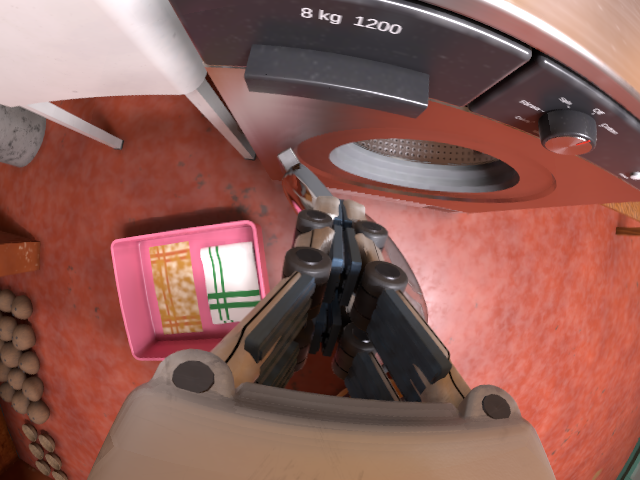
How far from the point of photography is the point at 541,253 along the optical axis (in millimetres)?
1003

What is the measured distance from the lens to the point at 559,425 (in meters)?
1.064

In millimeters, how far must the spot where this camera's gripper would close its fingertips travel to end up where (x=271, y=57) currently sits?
131

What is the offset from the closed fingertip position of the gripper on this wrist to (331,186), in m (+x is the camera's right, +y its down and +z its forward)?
(0.025, -0.147, 0.642)

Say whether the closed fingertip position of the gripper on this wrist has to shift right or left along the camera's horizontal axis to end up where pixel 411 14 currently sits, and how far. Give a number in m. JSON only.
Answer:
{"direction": "right", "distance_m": 0.041}

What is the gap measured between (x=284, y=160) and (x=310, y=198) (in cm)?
12.4

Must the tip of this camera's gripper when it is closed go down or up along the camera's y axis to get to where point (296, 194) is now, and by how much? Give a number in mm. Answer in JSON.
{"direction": "up", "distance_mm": 62}

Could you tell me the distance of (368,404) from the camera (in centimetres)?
5.4

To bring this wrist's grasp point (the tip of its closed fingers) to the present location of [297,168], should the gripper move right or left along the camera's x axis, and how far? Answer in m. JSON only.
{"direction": "left", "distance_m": 0.036}

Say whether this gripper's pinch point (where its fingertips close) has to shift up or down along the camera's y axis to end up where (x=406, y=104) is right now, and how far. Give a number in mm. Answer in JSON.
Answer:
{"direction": "up", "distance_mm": 95}

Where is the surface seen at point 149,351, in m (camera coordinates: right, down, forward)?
(-0.540, 0.353, 0.819)

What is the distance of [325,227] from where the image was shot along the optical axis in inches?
4.65

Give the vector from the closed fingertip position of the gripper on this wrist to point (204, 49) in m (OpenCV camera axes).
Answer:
(-0.087, -0.141, 0.026)

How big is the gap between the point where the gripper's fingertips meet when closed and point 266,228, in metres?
0.803

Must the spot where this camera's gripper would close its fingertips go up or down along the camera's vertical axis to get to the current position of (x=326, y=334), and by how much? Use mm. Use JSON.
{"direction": "down", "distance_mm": 30}

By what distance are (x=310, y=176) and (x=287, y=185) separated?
46mm

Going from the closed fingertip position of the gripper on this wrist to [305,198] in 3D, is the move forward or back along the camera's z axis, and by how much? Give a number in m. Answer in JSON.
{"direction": "forward", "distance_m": 0.199}

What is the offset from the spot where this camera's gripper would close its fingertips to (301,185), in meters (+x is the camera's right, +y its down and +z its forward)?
(-0.028, -0.073, 0.213)

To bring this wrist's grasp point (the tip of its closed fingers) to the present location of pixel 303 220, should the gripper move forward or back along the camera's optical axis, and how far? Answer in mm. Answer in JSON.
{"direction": "back", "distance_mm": 29}

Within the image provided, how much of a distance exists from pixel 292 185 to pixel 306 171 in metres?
0.025
